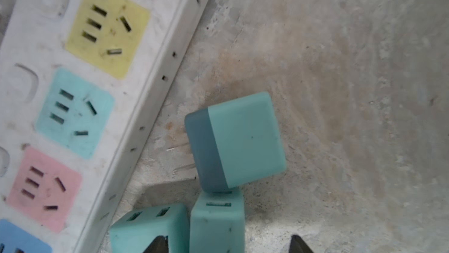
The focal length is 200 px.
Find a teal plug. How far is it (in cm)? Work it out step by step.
Pixel: (232, 132)
Edges: (193, 155), (279, 132)
Size in the image = sqrt((279 - 193)**2 + (155 - 132)**2) = 89 px
Real size ~ 4.6 cm
Depth = focal length * real size / size in the image = 200 * 4.6 / 89 = 10.3 cm
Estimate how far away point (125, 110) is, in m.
0.10
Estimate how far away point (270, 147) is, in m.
0.10
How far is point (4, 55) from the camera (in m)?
0.10
